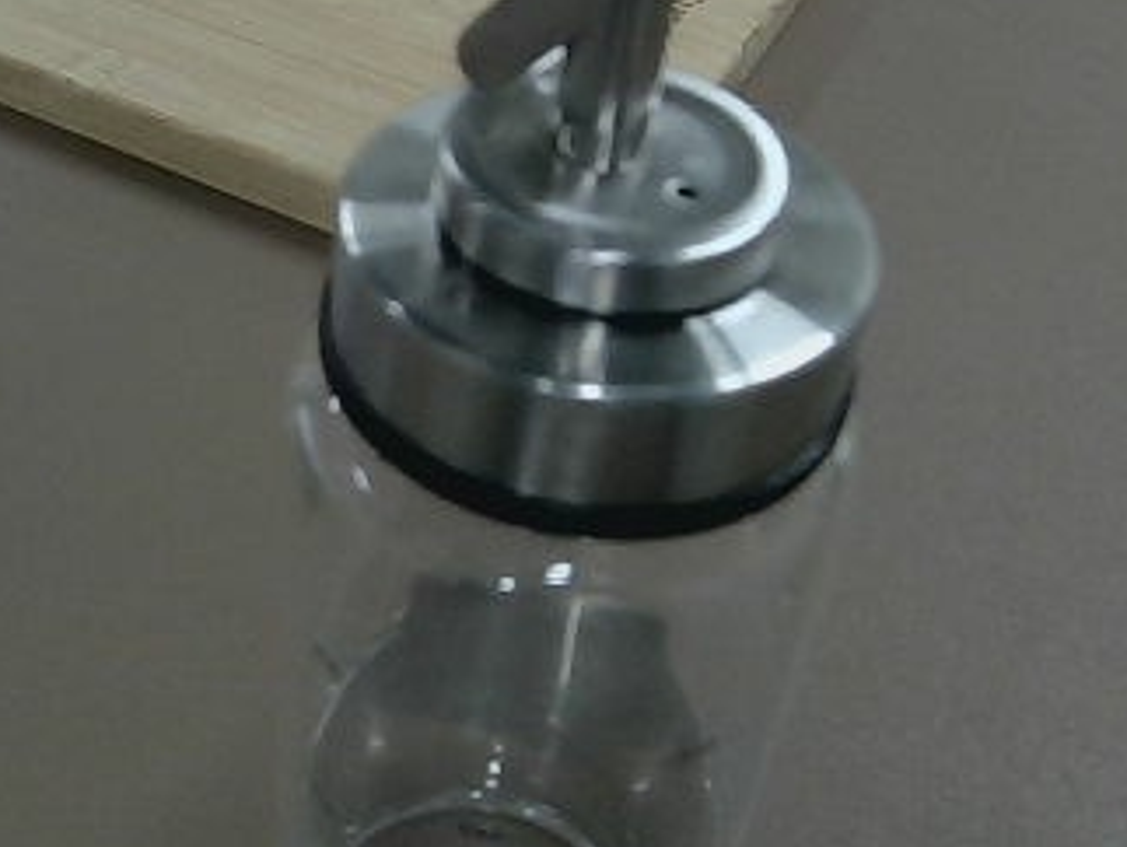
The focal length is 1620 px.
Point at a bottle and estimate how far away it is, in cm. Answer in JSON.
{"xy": [579, 376], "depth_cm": 13.6}
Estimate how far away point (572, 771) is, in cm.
16.4
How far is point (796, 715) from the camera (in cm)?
30.3
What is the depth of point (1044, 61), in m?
0.472
